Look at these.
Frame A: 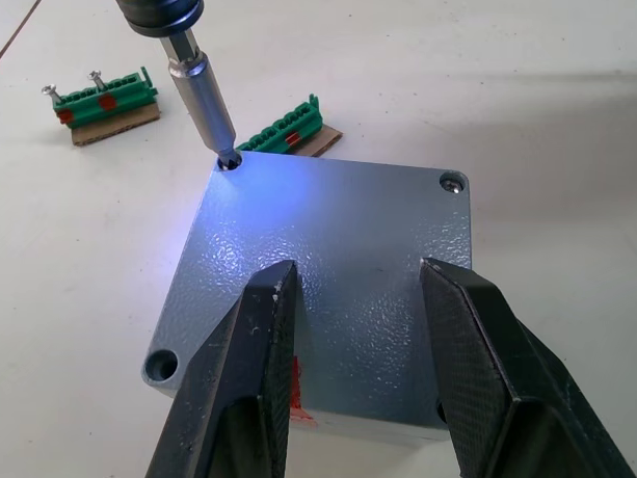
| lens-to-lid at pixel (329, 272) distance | 11 centimetres. |
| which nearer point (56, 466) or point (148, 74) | Point (56, 466). |
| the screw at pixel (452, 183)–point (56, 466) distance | 15 centimetres. |
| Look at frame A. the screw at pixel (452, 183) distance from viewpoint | 12 centimetres. |
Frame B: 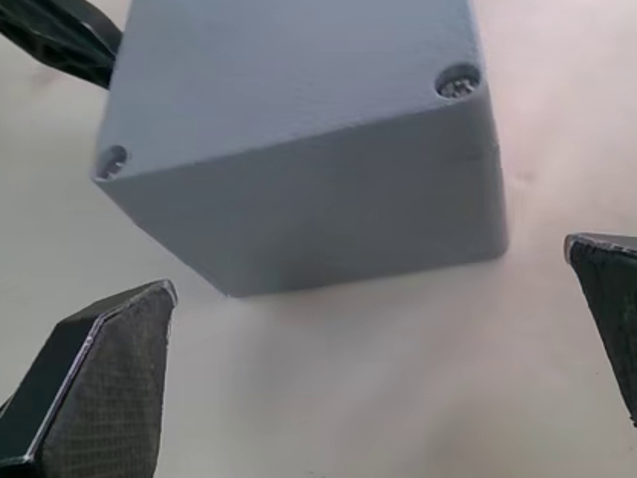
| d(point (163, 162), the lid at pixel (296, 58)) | 3 centimetres. |
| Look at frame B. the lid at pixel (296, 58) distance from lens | 11 centimetres. |
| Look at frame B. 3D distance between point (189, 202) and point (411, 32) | 5 centimetres. |
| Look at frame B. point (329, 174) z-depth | 11 centimetres. |
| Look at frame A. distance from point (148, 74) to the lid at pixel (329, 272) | 18 centimetres. |
